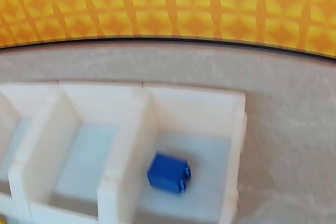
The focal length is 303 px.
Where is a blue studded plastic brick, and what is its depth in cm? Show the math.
Location: (168, 172)
Opposite edges: (164, 191), (174, 156)
Apparent size = sqrt((174 - 164)^2 + (191 - 156)^2) = 36 px
Actual size: about 4.3 cm
Depth = focal length * actual size / apparent size = 303 * 4.3 / 36 = 36.2 cm
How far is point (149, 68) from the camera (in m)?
0.480
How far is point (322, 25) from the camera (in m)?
0.379
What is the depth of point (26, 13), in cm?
55.1
